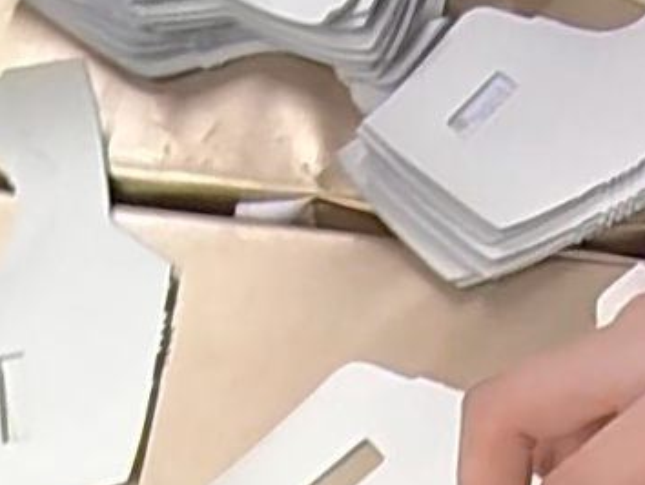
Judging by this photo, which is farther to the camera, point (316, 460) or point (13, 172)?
point (13, 172)

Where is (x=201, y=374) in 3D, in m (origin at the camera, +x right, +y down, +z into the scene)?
(-0.046, 0.050, 0.417)

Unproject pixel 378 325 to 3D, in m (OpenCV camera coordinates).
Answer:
(0.021, 0.032, 0.423)

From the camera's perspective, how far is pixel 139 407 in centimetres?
40.9

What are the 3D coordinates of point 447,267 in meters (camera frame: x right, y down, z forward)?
(0.047, 0.009, 0.420)

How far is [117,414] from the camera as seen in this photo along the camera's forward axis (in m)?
0.407

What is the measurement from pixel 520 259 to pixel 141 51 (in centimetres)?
17.9

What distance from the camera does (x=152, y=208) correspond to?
1.487 ft

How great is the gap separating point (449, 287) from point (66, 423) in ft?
0.503

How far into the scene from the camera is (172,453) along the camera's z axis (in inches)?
15.85

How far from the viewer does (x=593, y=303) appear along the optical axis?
1.379 ft

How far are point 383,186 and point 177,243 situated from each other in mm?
87

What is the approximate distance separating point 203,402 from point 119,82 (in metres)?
0.146

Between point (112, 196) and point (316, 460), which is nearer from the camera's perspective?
point (316, 460)

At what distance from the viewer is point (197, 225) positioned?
0.448m

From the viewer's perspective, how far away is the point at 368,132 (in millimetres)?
421

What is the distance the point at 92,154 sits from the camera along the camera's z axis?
0.451 m

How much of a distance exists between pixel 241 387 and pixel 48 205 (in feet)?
0.368

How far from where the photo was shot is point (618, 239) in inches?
17.25

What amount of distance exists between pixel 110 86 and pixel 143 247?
0.247 feet
